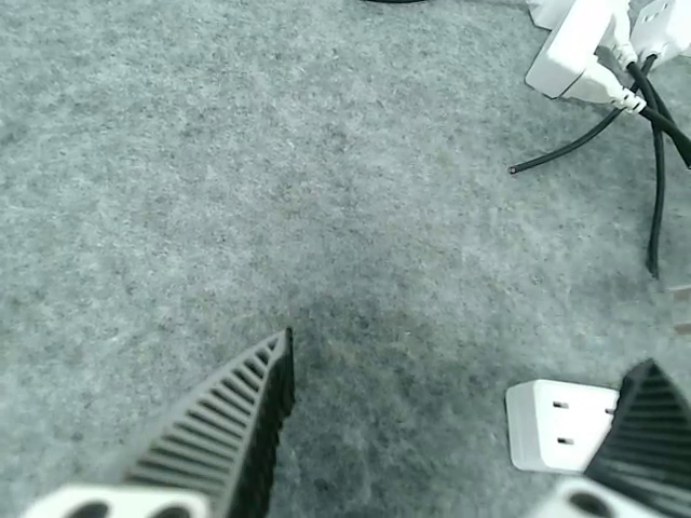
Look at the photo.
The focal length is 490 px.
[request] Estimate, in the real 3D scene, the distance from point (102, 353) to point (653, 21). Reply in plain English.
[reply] Close to 13.4 in.
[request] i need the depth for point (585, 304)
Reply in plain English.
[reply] Roughly 8.5 in.
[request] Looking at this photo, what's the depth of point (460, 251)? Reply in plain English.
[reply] It's about 8.2 in away.
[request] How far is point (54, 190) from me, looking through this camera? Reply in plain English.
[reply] The camera is 6.6 in from point (54, 190).
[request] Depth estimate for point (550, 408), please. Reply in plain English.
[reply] Estimated at 6.6 in.
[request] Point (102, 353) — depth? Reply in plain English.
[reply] Roughly 6.0 in from the viewpoint.
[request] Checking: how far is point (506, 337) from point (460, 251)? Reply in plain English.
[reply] My estimate is 1.6 in.
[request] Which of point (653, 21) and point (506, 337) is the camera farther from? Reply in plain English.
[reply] I think point (653, 21).
